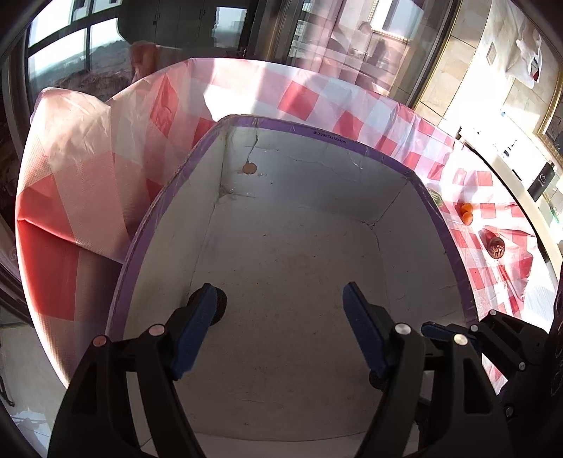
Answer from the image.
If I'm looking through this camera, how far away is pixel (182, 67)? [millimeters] 190 millimeters
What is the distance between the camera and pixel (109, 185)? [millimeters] 91 millimeters
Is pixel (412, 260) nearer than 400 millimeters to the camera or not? yes
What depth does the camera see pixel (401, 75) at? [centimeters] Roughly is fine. 51 centimeters
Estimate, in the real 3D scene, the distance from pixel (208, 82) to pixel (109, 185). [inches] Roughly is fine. 10 inches
